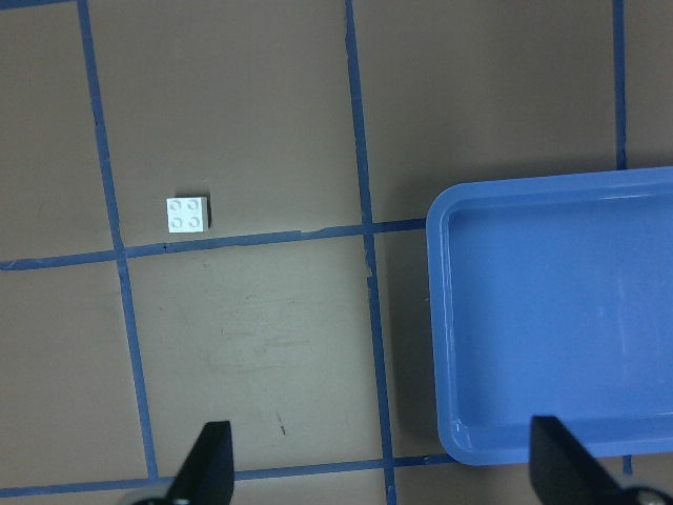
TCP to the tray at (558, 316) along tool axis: 0.307 m.
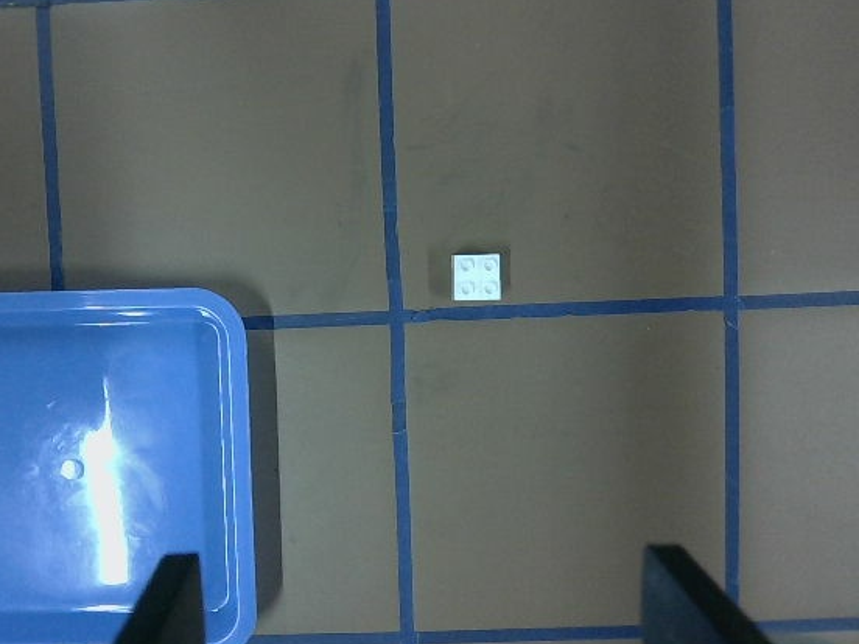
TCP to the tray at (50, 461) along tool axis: 0.364 m.
